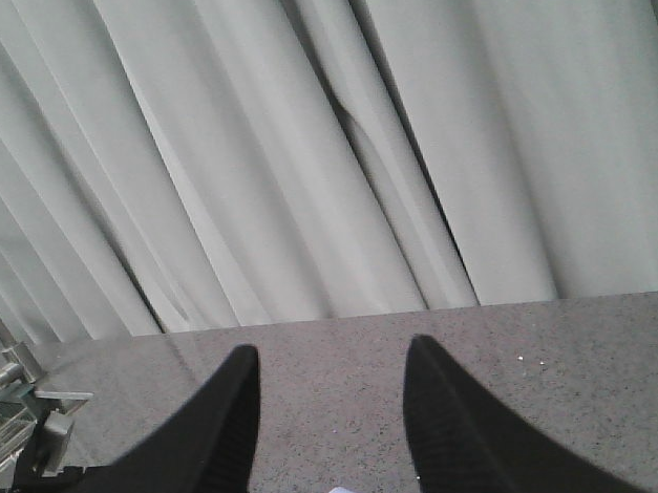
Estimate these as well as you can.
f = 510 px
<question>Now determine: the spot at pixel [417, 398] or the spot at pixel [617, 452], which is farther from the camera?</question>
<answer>spot at pixel [617, 452]</answer>
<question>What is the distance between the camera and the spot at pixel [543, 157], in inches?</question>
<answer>22.3</answer>
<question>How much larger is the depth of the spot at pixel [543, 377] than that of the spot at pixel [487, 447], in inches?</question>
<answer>17.0</answer>
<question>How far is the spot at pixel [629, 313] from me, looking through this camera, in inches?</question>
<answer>21.1</answer>
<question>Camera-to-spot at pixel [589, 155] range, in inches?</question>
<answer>21.2</answer>
